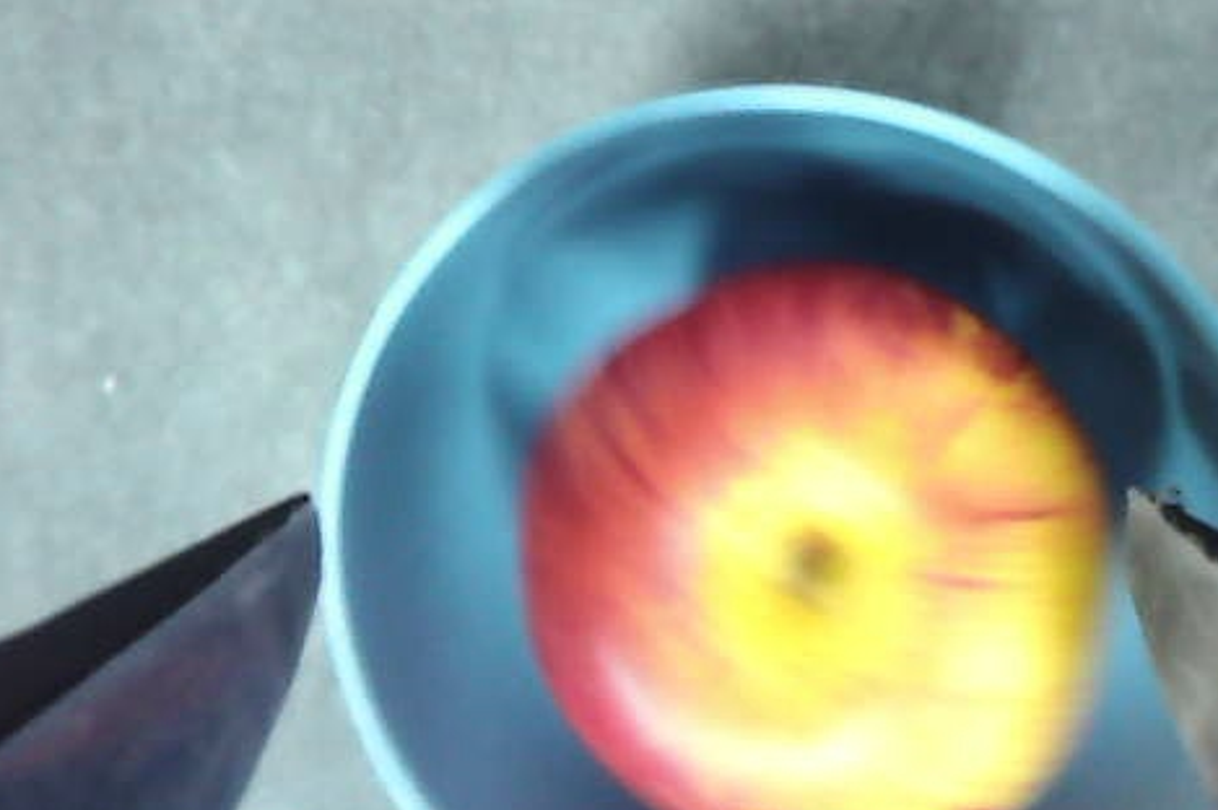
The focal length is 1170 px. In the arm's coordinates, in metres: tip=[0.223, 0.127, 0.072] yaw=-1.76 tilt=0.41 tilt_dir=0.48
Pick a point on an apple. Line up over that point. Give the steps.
Apple: pixel (819, 562)
Spot straight below the gripper: (739, 526)
Gap right in the picture ≈ 0.009 m
Gap up in the picture ≈ -0.003 m
Picture right, in the arm's axes = (cos(yaw), sin(yaw)) = (cos(-1.76), sin(-1.76)) = (-0.188, -0.982)
Picture up, in the arm's axes = (-sin(yaw), cos(yaw)) = (0.982, -0.188)
Move = gap right * picture right + gap up * picture up = 0.009 * (-0.188, -0.982) + (-0.003) * (0.982, -0.188) = (-0.005, -0.008) m
New position = tip + move = (0.223, 0.127) + (-0.005, -0.008) = (0.218, 0.119) m
Length of the move = sqrt((-0.005)^2 + (-0.008)^2) = 0.009 m
Lined up before moving (within 0.02 m)? 0.009 < 0.02, so yes
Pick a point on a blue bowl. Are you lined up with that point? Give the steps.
Blue bowl: pixel (424, 460)
Spot straight below the gripper: (739, 526)
Gap right in the picture ≈ -0.052 m
Gap up in the picture ≈ 0.000 m
Picture right, in the arm's axes = (cos(yaw), sin(yaw)) = (cos(-1.76), sin(-1.76)) = (-0.188, -0.982)
Picture up, in the arm's axes = (-sin(yaw), cos(yaw)) = (0.982, -0.188)
Move = gap right * picture right + gap up * picture up = -0.052 * (-0.188, -0.982) + 0.000 * (0.982, -0.188) = (0.010, 0.051) m
New position = tip + move = (0.223, 0.127) + (0.010, 0.051) = (0.233, 0.178) m
Length of the move = sqrt(0.010^2 + 0.051^2) = 0.052 m
Lined up (within 0.02 m)? 0.052 >= 0.02, so no
